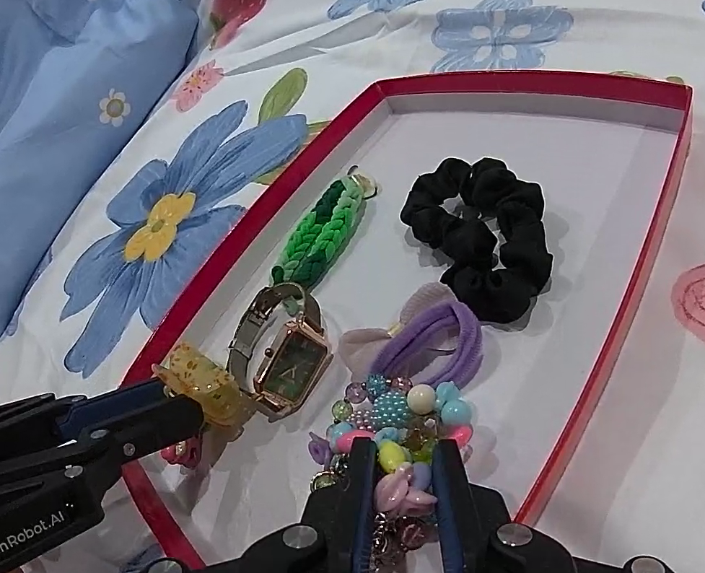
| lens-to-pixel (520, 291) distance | 14.7 centimeters |
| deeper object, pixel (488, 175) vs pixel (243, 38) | Pixel (243, 38) |
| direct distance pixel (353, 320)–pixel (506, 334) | 7.1 centimeters |
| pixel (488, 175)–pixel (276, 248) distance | 12.8 centimeters |
